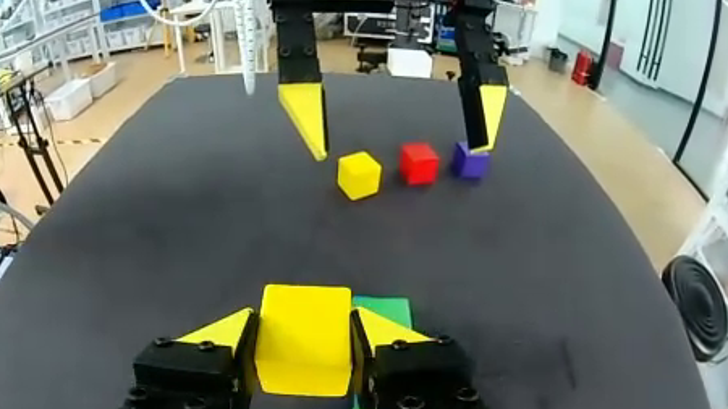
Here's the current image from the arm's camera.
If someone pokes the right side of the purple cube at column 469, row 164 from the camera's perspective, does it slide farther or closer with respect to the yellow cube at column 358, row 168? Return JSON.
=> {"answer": "closer"}
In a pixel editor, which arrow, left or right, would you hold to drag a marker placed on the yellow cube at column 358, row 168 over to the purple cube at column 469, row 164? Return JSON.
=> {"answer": "right"}
